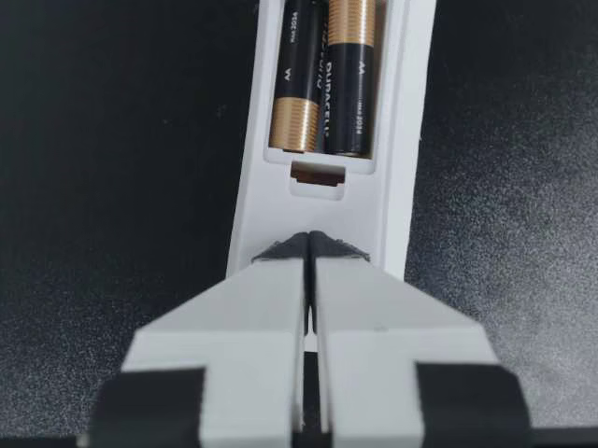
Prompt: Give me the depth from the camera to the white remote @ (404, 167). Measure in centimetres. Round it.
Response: 19 cm

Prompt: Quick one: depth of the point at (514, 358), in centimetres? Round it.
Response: 20 cm

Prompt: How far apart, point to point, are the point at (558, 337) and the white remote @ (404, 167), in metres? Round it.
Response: 0.08 m

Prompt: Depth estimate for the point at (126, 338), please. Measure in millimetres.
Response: 195 mm

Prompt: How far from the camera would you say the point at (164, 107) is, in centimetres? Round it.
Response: 20 cm

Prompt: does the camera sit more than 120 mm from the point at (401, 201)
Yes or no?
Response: yes

